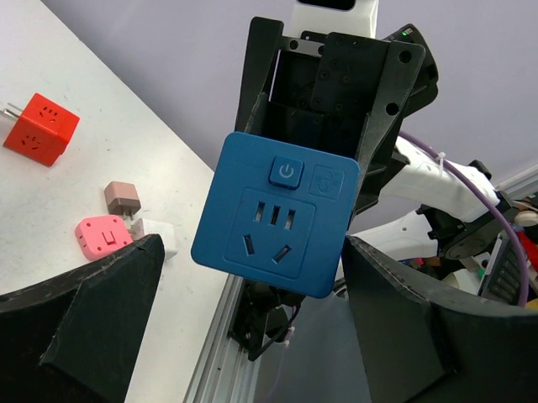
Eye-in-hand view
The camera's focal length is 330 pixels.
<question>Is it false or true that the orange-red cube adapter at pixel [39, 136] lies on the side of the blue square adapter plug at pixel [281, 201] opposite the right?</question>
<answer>true</answer>
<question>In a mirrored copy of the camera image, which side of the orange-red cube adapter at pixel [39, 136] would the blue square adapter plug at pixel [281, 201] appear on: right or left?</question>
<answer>left</answer>
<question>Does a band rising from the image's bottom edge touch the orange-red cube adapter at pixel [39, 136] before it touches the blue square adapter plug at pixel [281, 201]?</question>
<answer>no</answer>
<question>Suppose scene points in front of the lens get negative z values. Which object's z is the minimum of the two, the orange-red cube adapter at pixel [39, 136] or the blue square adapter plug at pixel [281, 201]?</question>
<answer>the orange-red cube adapter</answer>
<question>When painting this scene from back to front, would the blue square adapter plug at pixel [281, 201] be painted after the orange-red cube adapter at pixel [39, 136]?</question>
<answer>yes</answer>
